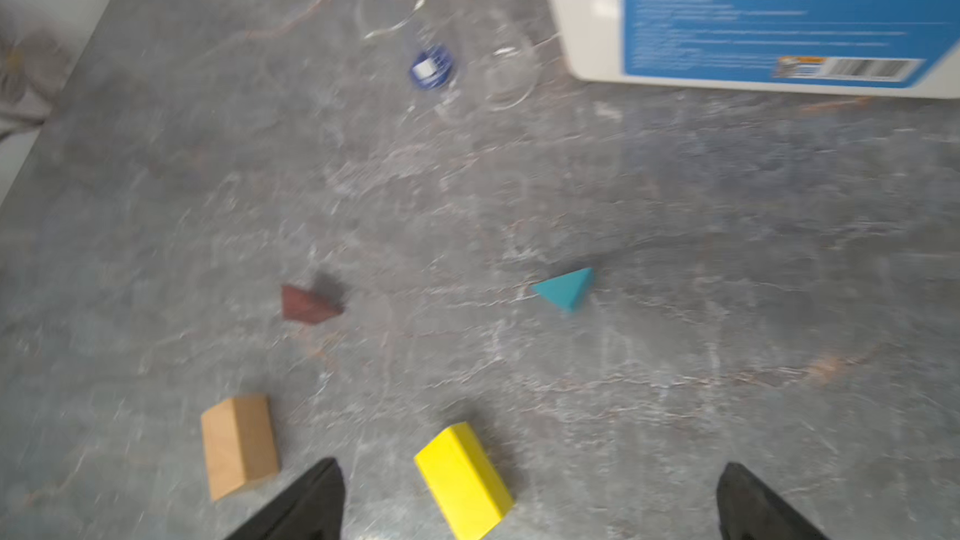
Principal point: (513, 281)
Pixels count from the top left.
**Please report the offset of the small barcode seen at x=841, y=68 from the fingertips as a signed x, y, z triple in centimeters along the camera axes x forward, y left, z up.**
(13.7, -19.7, 16.9)

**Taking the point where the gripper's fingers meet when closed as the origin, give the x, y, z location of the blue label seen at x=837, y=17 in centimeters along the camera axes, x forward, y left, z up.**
(10.7, -17.0, 18.0)

